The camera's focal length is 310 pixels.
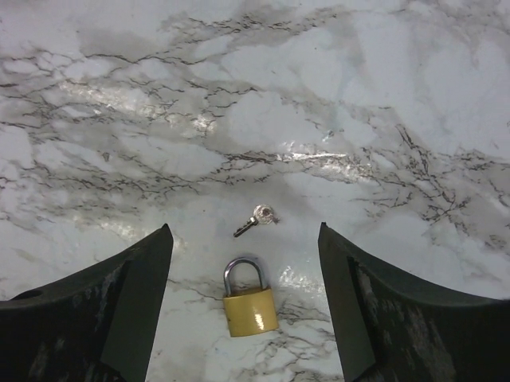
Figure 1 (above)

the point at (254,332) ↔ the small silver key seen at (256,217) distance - 8.4 cm
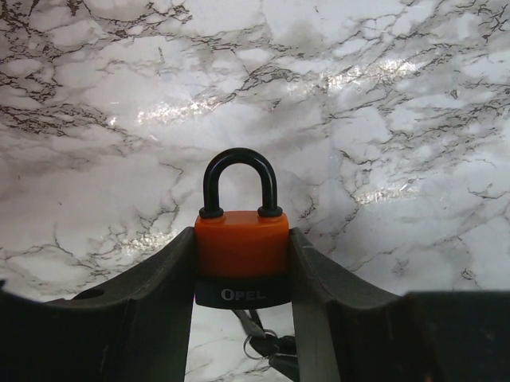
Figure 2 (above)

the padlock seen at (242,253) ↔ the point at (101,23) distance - 18.0 cm
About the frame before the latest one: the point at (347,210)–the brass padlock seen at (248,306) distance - 10.0 cm
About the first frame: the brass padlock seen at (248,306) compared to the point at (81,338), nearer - The point at (81,338)
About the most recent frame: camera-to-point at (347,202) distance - 24.2 cm
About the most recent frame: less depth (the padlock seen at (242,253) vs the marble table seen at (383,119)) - The padlock
